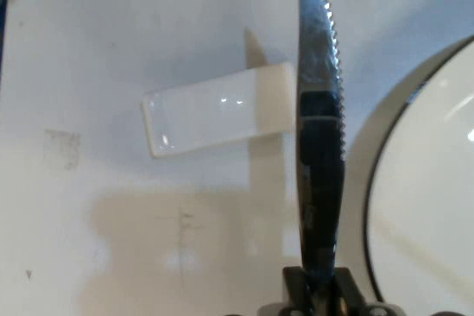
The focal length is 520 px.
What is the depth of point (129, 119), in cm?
26.9
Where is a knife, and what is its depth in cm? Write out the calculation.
Location: (319, 116)
Endpoints: (296, 144), (343, 144)
Apparent span = 343 - 296 = 47 px
Actual span: about 1.4 cm
Depth = focal length * actual span / apparent span = 520 * 1.4 / 47 = 15.5 cm
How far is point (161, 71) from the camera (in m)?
0.27
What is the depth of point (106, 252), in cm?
27.6
